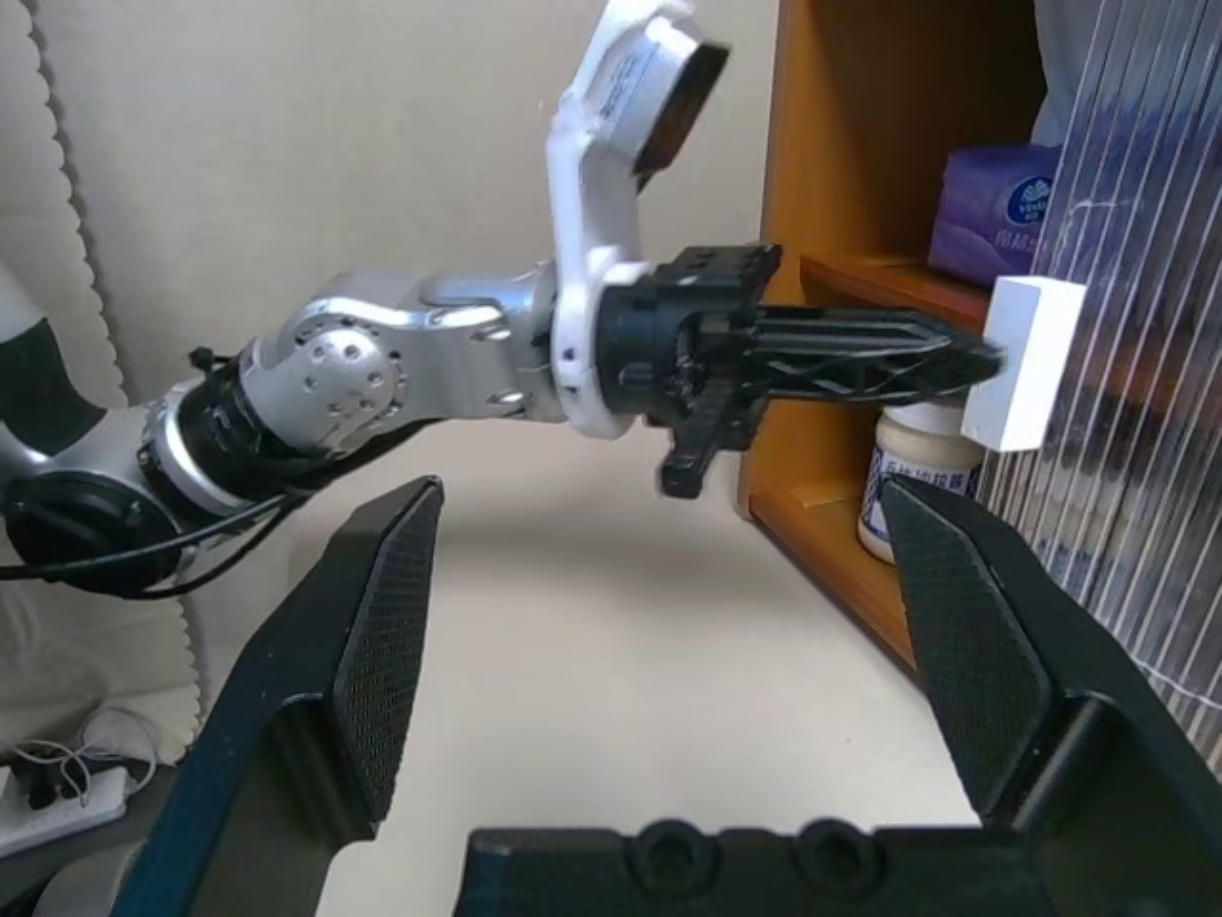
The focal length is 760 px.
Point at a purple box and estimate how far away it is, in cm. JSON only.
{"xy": [995, 186], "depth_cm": 31.4}
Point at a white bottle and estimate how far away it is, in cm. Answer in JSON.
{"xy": [923, 447], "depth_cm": 32.9}
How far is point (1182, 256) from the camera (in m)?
0.197
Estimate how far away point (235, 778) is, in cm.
6.2
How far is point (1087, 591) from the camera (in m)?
0.239
